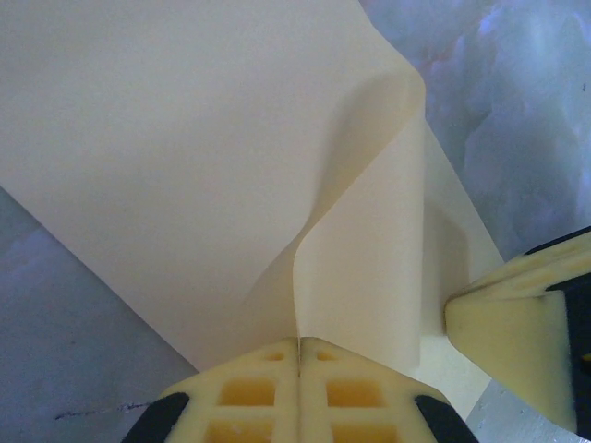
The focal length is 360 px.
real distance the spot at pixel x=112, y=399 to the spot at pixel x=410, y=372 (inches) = 3
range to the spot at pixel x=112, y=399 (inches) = 3
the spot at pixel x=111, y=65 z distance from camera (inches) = 3
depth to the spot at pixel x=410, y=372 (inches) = 4
